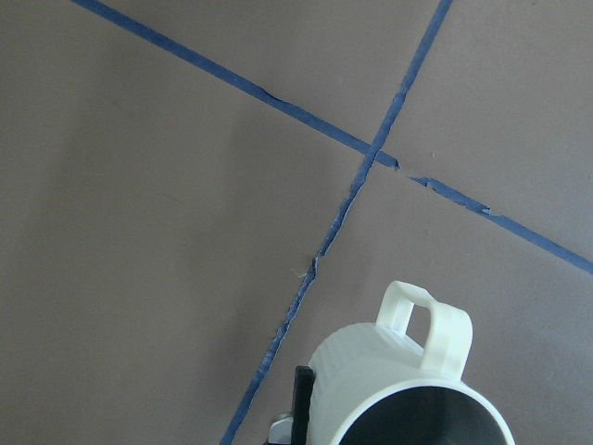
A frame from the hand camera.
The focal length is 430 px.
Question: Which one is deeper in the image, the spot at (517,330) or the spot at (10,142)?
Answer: spot at (517,330)

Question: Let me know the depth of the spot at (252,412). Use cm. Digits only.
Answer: 39.5

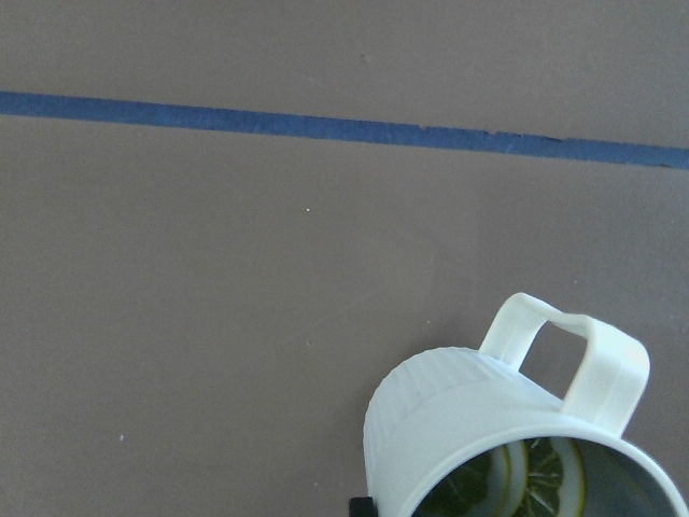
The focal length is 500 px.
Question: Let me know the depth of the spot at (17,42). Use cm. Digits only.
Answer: 21.2

